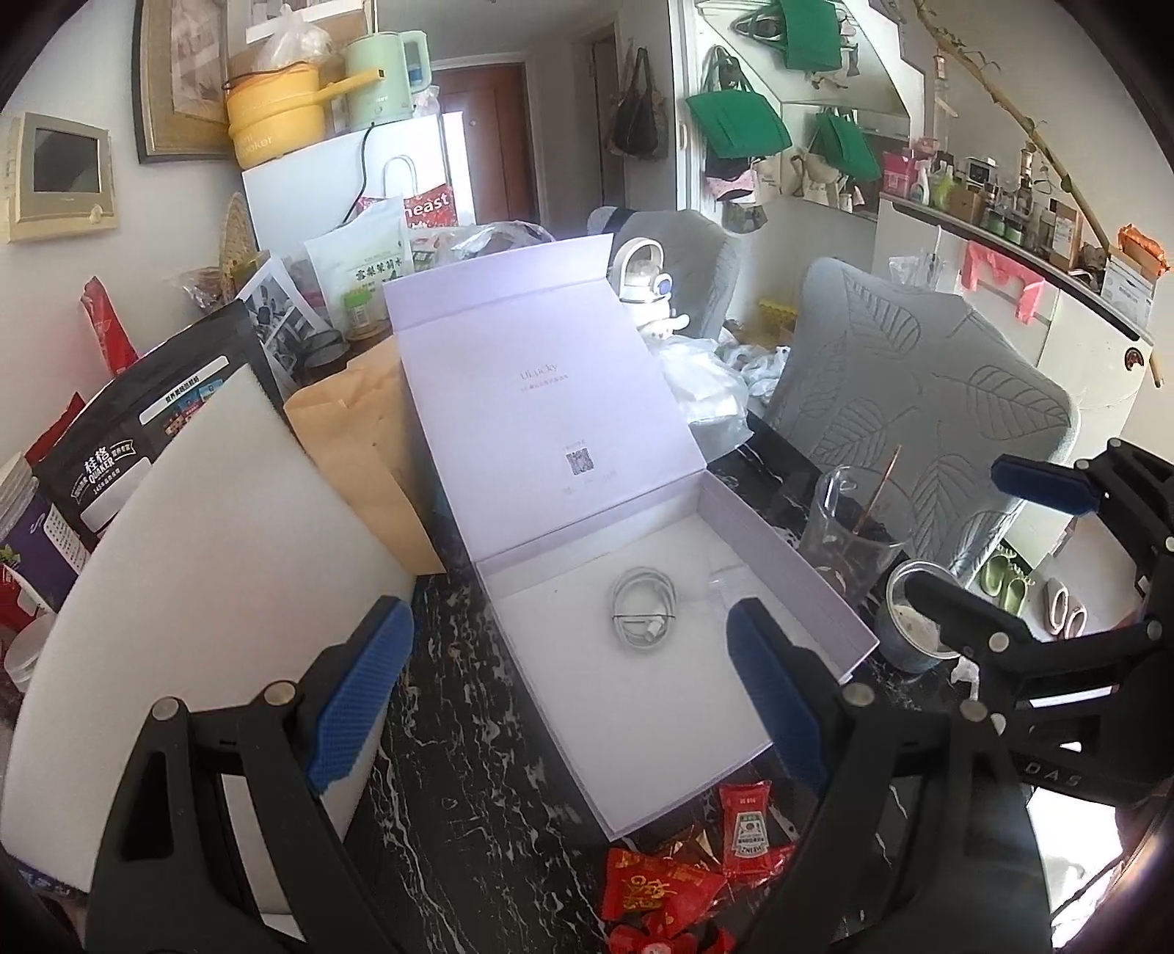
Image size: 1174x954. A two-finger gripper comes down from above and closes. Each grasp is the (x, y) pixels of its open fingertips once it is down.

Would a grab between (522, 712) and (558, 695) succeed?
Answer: Yes

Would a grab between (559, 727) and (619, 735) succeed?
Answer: No

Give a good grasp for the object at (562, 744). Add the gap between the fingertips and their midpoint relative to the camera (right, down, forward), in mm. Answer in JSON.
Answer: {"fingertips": [[532, 734], [569, 716]], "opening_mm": 30, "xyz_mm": [-14, 180, 284]}

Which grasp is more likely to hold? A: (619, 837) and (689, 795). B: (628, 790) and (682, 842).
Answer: B

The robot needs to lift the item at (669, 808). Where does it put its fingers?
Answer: [[654, 794], [672, 828]]

